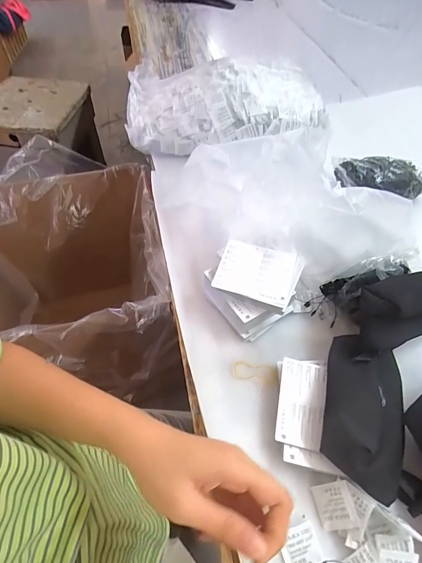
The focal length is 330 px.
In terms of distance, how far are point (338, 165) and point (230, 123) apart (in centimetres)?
22.8

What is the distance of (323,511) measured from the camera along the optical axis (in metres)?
0.341

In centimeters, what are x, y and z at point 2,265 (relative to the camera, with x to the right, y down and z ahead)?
(-59.0, -4.3, 91.6)

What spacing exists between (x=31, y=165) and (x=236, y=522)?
95.3cm

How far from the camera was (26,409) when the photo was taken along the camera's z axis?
0.284m

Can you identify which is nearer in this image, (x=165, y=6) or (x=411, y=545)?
(x=411, y=545)

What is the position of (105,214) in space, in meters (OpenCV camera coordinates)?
(-0.343, -0.218, 1.067)

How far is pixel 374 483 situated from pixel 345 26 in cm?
161.2

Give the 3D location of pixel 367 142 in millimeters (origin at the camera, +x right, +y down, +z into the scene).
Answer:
(340, -300, 731)

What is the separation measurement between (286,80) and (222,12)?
32.24 inches

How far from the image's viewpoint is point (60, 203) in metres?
0.910

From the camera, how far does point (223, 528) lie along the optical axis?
21.2cm

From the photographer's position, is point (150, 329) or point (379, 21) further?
point (379, 21)

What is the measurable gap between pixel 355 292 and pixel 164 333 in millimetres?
428

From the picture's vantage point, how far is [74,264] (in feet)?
4.005

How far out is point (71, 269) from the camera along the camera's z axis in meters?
1.240

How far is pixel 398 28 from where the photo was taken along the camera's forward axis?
125.7cm

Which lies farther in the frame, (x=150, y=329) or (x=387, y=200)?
(x=150, y=329)

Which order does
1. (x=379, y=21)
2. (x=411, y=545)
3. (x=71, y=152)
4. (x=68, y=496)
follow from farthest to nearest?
(x=379, y=21), (x=71, y=152), (x=411, y=545), (x=68, y=496)

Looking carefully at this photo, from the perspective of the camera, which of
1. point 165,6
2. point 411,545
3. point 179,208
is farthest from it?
point 165,6

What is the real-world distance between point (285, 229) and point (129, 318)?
1.218 ft

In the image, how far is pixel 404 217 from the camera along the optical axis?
469mm

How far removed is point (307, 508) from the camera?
0.346 metres
